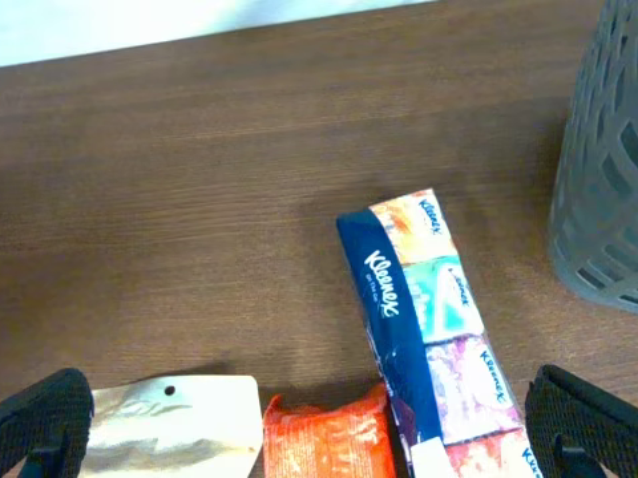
> You're trying to reach the glossy tissue pack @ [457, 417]. Move left or right? Answer in JSON.
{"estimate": "right"}
> How far is it, along the gripper's heading, from the fingertips to the glossy tissue pack (metres)? Answer in JSON.
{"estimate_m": 0.102}
